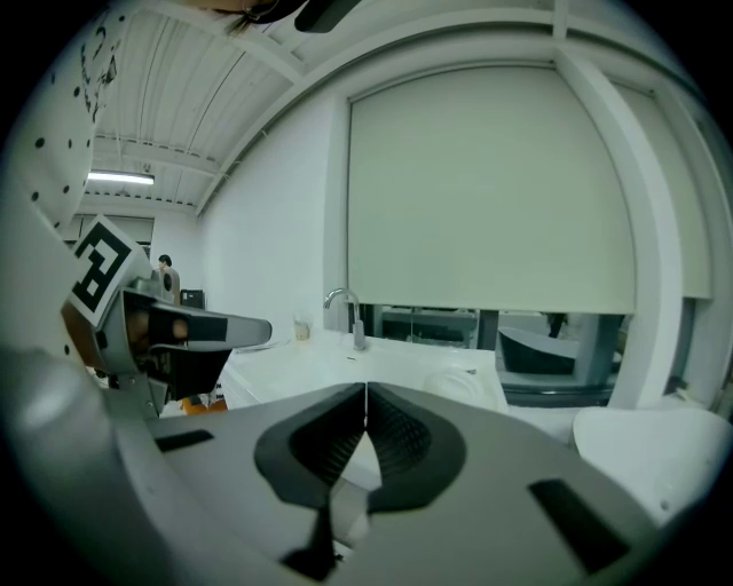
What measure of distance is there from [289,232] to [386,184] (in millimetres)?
660

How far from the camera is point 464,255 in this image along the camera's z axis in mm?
710

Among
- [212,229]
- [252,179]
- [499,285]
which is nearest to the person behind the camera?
[499,285]

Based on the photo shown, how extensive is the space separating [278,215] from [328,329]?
0.861 m

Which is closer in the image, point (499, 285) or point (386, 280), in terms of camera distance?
point (499, 285)

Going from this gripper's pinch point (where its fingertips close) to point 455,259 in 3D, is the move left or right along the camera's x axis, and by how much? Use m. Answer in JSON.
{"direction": "right", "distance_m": 0.410}

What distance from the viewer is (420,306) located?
2.695 ft

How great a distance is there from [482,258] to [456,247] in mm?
126

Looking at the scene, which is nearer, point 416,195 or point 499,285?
point 499,285

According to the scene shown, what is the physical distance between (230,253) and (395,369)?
6.511 feet

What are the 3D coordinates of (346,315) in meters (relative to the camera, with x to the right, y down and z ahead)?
(-0.125, 0.113, 1.062)

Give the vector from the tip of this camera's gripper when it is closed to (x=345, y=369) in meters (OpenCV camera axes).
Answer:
(-0.074, 0.221, 0.522)

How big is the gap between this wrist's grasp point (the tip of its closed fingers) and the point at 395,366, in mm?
525

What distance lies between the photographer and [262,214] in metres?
1.192

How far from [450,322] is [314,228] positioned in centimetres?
117.7

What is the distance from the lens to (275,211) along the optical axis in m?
1.099

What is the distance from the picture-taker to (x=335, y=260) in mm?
960

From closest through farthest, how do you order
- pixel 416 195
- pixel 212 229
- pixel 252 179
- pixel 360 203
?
1. pixel 416 195
2. pixel 360 203
3. pixel 252 179
4. pixel 212 229

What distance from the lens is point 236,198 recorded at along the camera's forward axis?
1.534 m

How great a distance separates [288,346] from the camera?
78.4 cm

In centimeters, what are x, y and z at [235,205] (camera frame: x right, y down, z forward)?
(-146.9, -102.8, 153.5)

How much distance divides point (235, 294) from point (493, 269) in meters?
2.048

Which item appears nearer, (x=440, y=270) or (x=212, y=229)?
(x=440, y=270)

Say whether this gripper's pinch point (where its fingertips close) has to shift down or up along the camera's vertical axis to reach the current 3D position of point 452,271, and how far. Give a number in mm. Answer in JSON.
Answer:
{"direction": "up", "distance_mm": 169}

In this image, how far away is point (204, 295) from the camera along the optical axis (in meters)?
2.271

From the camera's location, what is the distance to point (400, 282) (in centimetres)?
86.8

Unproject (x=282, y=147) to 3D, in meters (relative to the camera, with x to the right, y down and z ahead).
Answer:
(-0.703, -1.252, 1.092)
